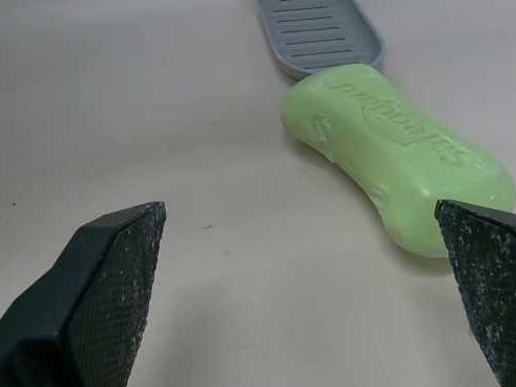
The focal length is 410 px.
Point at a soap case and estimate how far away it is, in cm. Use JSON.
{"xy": [318, 30], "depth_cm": 22.8}
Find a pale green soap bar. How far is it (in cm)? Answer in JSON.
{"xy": [409, 161], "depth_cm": 13.2}
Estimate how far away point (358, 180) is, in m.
0.150
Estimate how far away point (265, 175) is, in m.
0.161
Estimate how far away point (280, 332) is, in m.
0.120
